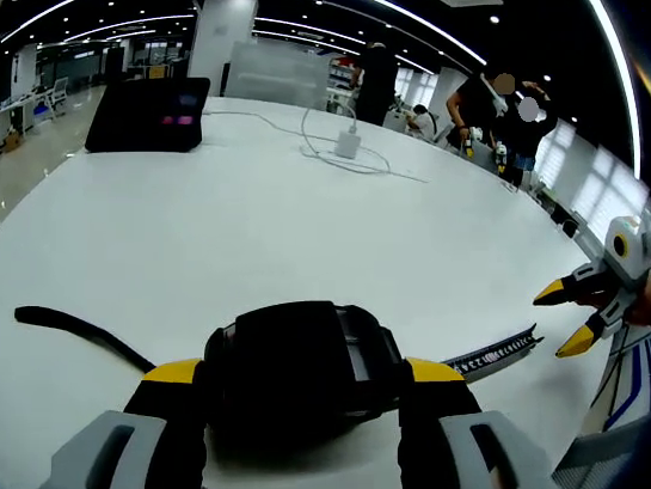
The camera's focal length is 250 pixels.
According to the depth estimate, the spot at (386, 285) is 23.8 cm from the camera.
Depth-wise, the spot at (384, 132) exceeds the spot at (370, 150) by 34.5 cm.
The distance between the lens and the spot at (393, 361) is 8.4 cm.
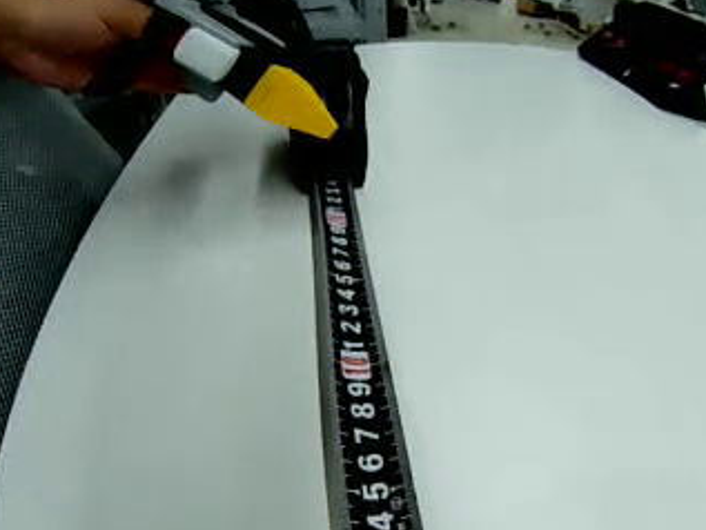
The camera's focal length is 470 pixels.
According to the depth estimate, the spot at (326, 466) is 14.5 cm from the camera.
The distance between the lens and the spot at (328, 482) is 14.1 cm.
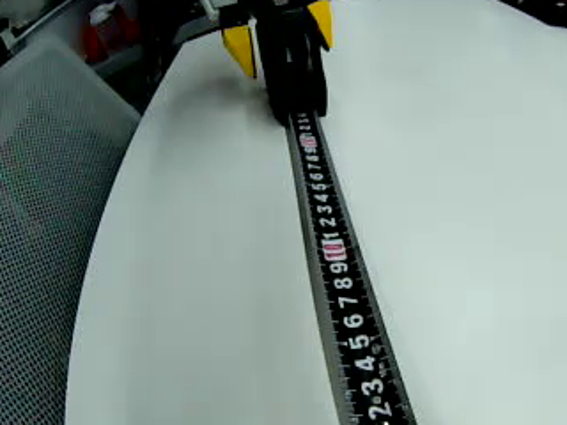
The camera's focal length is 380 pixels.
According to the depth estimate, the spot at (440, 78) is 27.9 cm from the camera.
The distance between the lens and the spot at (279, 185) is 23.2 cm.
